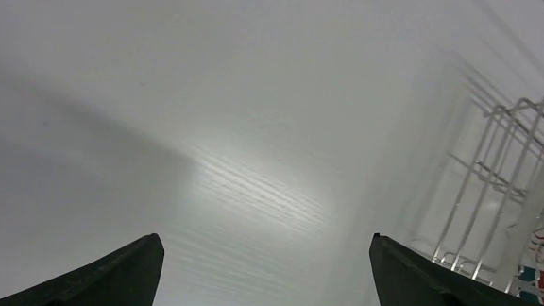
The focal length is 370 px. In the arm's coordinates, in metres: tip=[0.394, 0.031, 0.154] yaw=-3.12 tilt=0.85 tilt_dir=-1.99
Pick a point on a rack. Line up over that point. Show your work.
Rack: at (507, 212)
Spot straight below the gripper: (188, 199)
Offset right in the image: about 0.385 m
Offset up in the image: about -0.042 m
Image right, in the arm's axes = (cos(yaw), sin(yaw)) = (cos(-3.12), sin(-3.12)) = (-1.000, -0.022)
Image up, in the arm's axes = (-sin(yaw), cos(yaw)) = (0.022, -1.000)
Move = offset right * image right + offset up * image up = 0.385 * (-1.000, -0.022) + (-0.042) * (0.022, -1.000) = (-0.386, 0.034) m
Target = tip + move = (0.394, 0.031) + (-0.386, 0.034) = (0.008, 0.065) m
Distance to move = sqrt((-0.386)^2 + 0.034^2) = 0.387 m
Lined up to begin with (within 0.02 m)? 0.387 >= 0.02, so no
